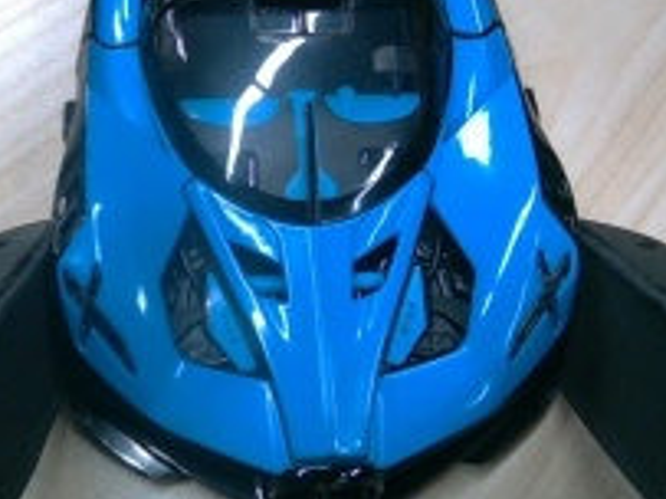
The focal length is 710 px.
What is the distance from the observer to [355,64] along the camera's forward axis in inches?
3.49

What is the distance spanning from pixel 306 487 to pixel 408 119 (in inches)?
1.74

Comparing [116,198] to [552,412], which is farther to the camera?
[552,412]

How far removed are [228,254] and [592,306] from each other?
42mm

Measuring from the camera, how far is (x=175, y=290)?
0.08 metres

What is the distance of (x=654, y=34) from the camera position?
0.491 ft

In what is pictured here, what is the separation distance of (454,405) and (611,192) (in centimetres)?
6.6

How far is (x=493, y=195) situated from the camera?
0.09m

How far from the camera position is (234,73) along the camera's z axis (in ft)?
0.28

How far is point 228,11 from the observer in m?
0.09

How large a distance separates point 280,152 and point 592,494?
0.213ft

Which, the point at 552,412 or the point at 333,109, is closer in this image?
the point at 333,109

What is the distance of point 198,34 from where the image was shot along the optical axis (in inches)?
3.43

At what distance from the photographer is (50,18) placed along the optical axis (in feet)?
0.44

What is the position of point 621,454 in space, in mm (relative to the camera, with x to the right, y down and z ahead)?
(31, 22, 84)

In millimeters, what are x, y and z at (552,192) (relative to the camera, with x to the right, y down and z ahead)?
(26, -7, 88)

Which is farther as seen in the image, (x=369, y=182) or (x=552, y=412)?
(x=552, y=412)

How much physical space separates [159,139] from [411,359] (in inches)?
1.53

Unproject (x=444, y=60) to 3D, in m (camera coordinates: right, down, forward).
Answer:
(0.014, -0.024, 0.093)

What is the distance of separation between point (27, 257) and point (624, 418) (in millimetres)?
68

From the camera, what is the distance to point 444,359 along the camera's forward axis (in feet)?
0.26
